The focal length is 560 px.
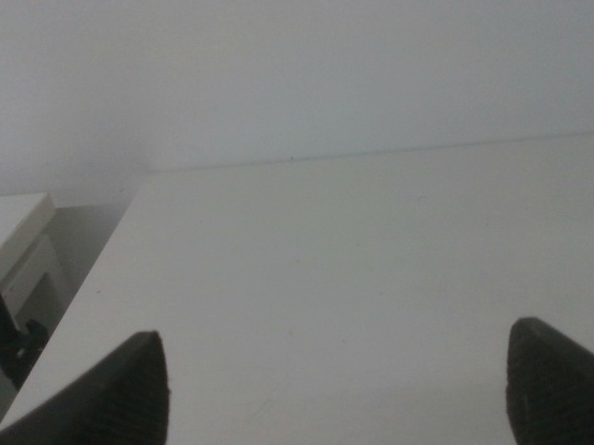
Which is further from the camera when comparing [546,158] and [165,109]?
[165,109]

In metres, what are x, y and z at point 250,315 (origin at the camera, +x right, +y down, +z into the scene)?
(-0.033, 0.067, 0.404)

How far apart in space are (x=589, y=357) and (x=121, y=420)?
8.0cm

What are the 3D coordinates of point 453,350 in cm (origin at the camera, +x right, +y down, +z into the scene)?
(9.8, 8.0, 34.5)

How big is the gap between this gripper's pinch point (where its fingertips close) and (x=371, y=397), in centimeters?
21.7

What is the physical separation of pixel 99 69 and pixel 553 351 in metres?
0.590

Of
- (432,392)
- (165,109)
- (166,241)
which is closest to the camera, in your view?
(432,392)

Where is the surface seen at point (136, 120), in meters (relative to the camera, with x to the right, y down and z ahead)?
(-0.174, -0.111, 0.624)

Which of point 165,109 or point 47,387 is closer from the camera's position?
point 47,387

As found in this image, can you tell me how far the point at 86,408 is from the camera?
0.284 ft

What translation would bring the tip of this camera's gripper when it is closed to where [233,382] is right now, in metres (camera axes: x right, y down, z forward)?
(-0.050, 0.070, 0.230)

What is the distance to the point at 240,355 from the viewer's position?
0.369 metres

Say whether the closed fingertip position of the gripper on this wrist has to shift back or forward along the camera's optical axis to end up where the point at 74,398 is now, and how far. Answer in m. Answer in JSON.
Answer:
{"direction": "back", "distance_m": 0.029}

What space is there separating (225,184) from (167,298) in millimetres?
205

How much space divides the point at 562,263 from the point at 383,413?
0.195 m

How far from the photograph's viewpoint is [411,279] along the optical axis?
16.36 inches

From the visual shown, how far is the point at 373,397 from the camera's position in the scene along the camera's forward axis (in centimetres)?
32.1

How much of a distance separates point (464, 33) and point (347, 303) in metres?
0.327

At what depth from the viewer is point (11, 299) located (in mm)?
538

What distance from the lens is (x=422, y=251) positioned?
1.468 feet

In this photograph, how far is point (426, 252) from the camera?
0.445 meters

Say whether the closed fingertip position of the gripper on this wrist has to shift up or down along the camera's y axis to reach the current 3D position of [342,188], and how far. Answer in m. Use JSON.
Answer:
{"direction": "up", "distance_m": 0.064}

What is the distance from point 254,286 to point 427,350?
0.487 feet

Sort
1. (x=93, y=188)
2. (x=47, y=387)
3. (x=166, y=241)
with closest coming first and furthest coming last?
(x=47, y=387)
(x=166, y=241)
(x=93, y=188)

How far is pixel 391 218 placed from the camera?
50.4 centimetres

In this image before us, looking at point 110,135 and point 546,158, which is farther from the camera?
point 110,135

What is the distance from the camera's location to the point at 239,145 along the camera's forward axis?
63.2cm
